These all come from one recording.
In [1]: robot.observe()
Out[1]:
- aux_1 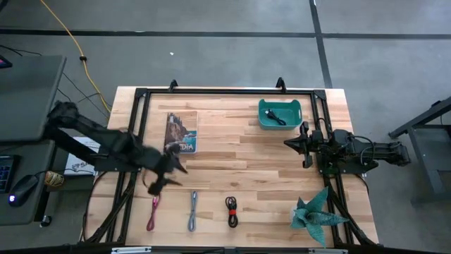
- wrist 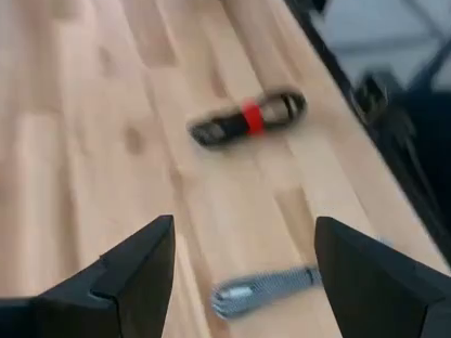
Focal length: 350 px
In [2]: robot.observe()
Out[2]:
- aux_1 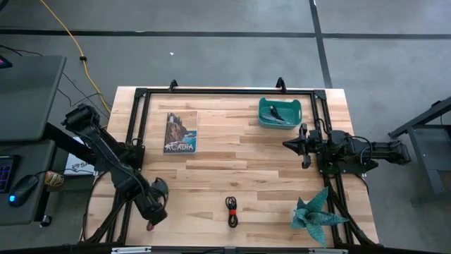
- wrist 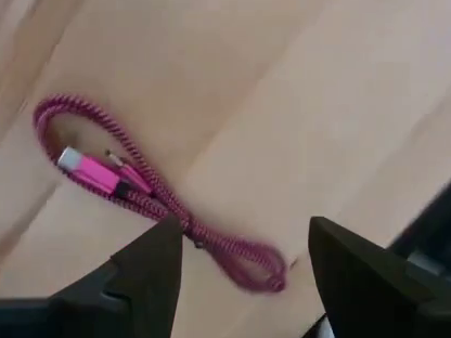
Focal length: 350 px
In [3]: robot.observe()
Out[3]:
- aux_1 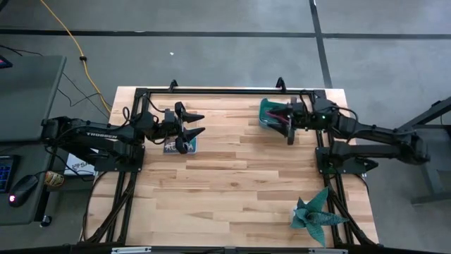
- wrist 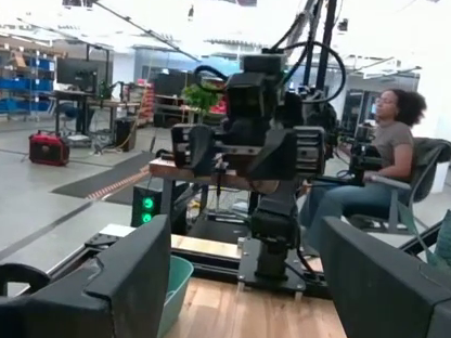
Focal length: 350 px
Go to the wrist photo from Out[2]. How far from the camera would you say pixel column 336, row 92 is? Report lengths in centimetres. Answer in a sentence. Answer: The z-distance from the camera to pixel column 336, row 92 is 17.8 cm.
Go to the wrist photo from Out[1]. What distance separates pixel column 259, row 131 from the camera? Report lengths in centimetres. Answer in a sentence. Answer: The distance between the lens and pixel column 259, row 131 is 36.3 cm.
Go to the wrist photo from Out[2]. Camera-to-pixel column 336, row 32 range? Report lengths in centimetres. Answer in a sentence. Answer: Pixel column 336, row 32 has a depth from the camera of 16.6 cm.
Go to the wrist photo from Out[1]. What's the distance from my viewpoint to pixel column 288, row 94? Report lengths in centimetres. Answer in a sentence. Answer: The z-distance from the camera to pixel column 288, row 94 is 37.8 cm.
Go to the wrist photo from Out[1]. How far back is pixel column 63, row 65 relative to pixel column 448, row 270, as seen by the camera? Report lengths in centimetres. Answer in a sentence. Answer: Along the optical axis, pixel column 63, row 65 is offset behind pixel column 448, row 270 by 8.0 cm.
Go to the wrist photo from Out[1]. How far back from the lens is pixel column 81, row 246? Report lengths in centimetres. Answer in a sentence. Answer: The z-distance from the camera to pixel column 81, row 246 is 29.5 cm.
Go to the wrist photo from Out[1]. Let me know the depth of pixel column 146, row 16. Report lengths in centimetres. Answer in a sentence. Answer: Along the camera's viewing axis, pixel column 146, row 16 is 46.1 cm out.
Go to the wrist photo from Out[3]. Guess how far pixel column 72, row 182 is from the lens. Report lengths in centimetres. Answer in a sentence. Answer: Looking through the camera, pixel column 72, row 182 is about 390.2 cm away.
